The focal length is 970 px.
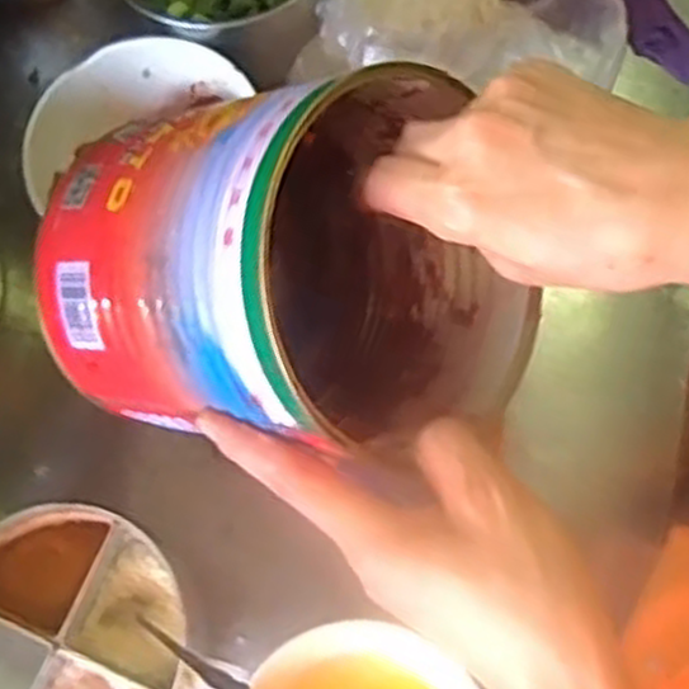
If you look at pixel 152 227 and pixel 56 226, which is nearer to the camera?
pixel 152 227

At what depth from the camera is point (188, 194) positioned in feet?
1.176

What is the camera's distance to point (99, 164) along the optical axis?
0.427 metres

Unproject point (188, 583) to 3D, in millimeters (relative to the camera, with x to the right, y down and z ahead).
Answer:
(-89, 133, 586)

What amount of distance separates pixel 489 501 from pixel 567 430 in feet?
0.910

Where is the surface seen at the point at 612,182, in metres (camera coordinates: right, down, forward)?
(0.088, -0.053, 0.310)

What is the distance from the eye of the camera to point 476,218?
31.7 cm

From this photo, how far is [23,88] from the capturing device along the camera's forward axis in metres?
0.679

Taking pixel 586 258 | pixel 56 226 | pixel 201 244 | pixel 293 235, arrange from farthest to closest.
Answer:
pixel 293 235, pixel 56 226, pixel 201 244, pixel 586 258

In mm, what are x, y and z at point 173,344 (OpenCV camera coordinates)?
(-65, -1, 376)

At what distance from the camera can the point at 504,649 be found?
0.326 m

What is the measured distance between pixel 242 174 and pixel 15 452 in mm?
360

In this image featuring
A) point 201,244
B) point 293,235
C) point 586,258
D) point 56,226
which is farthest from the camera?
point 293,235

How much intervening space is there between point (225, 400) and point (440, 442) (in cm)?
8.2

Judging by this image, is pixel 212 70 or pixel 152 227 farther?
pixel 212 70

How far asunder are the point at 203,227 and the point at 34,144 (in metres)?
0.299

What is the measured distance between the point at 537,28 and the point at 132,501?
0.386 m

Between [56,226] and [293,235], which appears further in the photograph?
[293,235]

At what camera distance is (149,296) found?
37.7cm

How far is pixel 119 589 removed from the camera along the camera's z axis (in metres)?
0.530

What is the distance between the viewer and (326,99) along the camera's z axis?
340 mm

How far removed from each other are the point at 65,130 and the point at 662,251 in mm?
421

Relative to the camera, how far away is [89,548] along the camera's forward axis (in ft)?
1.746
